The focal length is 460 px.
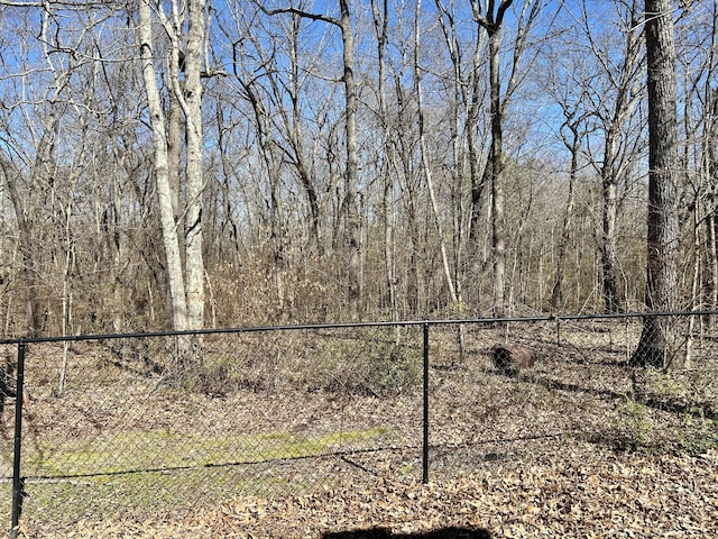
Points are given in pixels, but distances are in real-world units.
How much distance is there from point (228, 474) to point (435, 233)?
8170 millimetres

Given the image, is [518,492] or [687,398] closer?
[518,492]

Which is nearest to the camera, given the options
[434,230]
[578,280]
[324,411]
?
[324,411]

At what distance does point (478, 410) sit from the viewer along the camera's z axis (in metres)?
5.82

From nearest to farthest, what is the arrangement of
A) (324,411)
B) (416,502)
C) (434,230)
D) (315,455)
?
1. (416,502)
2. (315,455)
3. (324,411)
4. (434,230)

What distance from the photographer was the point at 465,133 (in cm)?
1230

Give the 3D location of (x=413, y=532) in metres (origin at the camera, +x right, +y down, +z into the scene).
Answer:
(0.39, 1.90, 3.34)

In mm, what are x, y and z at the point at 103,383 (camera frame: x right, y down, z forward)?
(-4020, 1793, 7309)

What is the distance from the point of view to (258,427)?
5.66 metres

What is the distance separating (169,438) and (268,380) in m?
1.76

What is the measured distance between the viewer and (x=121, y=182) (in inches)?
599

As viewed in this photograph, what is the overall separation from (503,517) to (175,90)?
7167mm

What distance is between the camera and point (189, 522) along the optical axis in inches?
142

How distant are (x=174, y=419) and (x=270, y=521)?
297cm

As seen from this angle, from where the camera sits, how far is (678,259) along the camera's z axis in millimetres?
6465

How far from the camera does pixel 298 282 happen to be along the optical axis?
8539 millimetres

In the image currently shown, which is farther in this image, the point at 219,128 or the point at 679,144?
the point at 219,128

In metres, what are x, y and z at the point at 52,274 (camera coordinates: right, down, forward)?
(-4.79, 0.08, 7.25)

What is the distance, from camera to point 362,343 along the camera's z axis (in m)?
7.02

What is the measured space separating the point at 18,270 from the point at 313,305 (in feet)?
16.5

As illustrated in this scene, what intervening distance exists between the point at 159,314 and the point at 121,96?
8.45m

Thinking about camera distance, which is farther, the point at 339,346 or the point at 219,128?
the point at 219,128

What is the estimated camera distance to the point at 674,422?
4.93 meters
